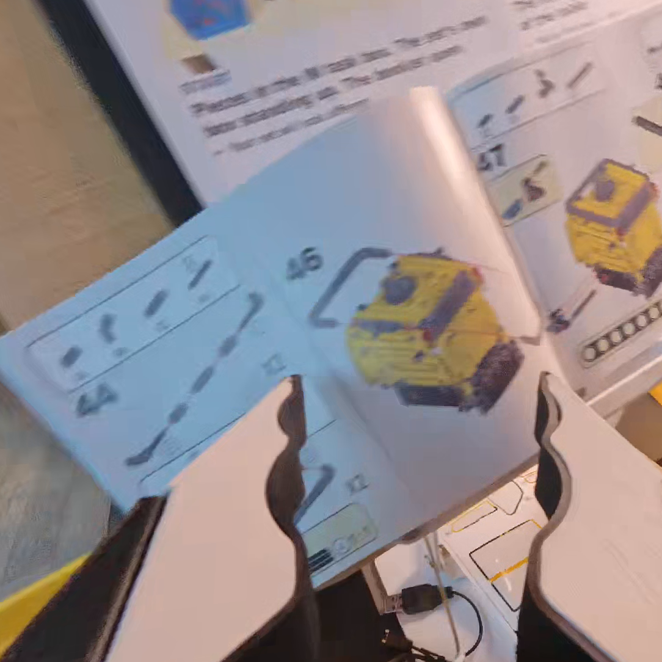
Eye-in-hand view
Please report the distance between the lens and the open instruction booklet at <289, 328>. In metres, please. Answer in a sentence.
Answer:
The distance between the lens and the open instruction booklet at <289, 328> is 0.174 metres.
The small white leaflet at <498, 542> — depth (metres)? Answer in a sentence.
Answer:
The distance between the lens and the small white leaflet at <498, 542> is 0.301 metres.
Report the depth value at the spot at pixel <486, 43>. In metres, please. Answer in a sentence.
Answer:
The camera is separated from the spot at pixel <486, 43> by 0.212 metres.
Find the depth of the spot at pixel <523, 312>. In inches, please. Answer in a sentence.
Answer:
The z-distance from the camera to the spot at pixel <523, 312> is 6.9 inches.
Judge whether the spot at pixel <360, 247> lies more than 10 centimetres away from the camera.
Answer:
yep
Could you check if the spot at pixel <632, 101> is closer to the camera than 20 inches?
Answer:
yep
